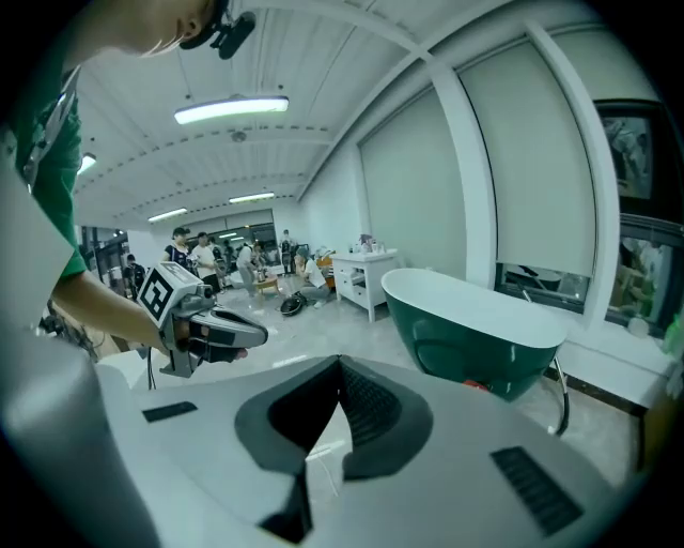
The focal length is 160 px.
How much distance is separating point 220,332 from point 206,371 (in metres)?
1.820

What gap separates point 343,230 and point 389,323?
1.958 meters

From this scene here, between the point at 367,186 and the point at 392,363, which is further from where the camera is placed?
the point at 367,186

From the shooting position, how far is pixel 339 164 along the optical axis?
260.2 cm

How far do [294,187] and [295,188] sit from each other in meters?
0.065

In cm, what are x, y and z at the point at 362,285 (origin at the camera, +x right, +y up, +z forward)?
(27.3, -10.7, 194.1)

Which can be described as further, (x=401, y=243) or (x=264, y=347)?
(x=401, y=243)

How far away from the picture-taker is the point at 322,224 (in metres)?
3.952

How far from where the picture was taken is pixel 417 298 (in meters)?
1.314

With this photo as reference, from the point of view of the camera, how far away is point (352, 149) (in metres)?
2.191

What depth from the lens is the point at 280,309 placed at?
246.3 cm

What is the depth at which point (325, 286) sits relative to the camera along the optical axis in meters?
2.587

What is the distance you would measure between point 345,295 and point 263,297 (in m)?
2.090

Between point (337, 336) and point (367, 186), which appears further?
point (367, 186)

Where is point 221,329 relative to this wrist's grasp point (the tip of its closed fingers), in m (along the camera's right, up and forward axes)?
(-0.142, -0.013, 0.064)

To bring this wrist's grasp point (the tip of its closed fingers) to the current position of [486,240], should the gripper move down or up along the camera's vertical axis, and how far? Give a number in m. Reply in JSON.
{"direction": "up", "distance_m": 0.328}

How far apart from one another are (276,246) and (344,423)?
4.888m

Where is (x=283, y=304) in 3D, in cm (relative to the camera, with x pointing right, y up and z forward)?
(-94.2, -46.5, 256.8)

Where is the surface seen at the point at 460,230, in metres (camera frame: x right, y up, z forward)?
(1.116, 0.428, 1.269)

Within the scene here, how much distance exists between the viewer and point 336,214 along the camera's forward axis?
315.4 cm

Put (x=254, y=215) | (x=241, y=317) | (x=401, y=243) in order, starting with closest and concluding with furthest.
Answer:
(x=241, y=317), (x=401, y=243), (x=254, y=215)

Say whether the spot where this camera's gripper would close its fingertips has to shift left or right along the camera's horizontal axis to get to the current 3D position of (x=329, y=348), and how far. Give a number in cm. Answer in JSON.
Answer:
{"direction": "left", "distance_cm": 10.0}

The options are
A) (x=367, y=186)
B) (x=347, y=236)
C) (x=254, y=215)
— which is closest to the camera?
(x=367, y=186)

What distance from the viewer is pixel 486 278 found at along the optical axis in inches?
39.72

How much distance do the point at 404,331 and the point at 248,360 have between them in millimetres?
1514

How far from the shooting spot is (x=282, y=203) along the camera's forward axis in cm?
461.1

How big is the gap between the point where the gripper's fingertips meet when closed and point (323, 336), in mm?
1758
